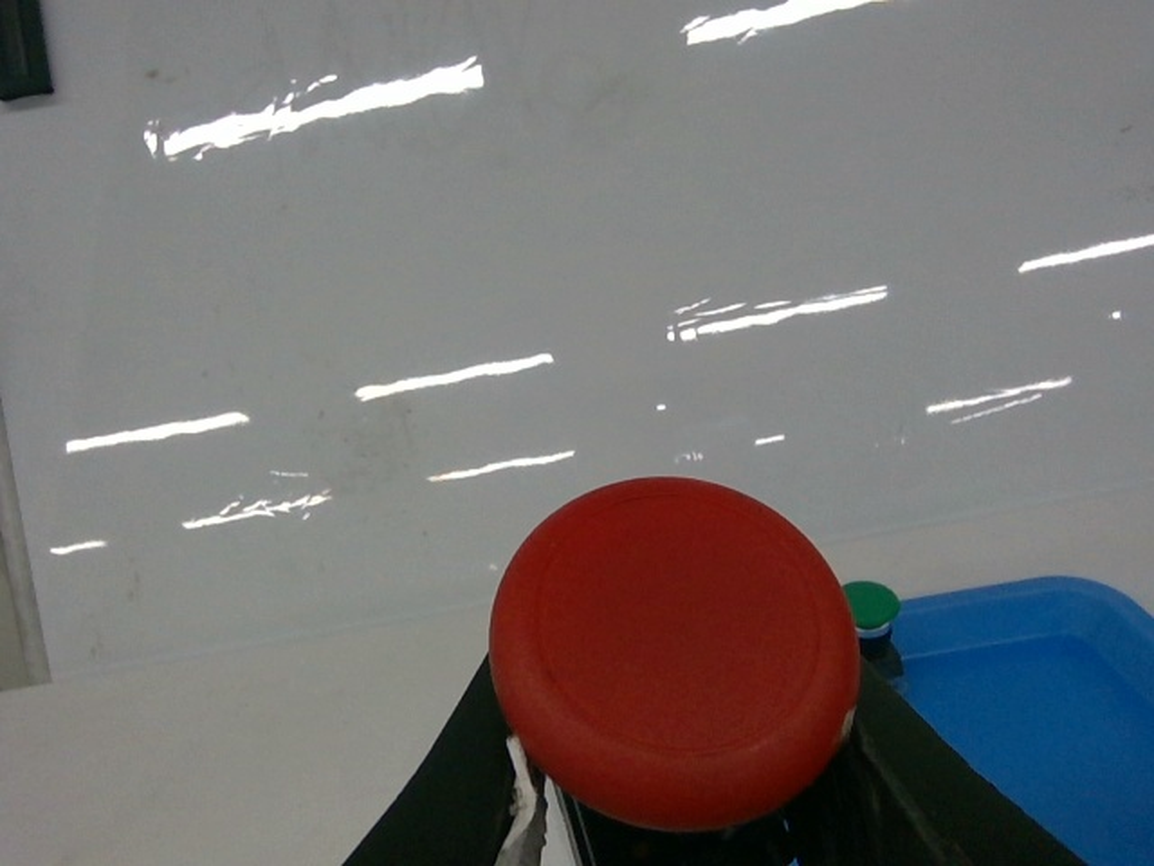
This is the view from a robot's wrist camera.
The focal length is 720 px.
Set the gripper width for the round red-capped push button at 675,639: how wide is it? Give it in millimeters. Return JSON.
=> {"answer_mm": 35}
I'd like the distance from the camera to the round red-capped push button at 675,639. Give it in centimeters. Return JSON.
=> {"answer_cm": 6.9}
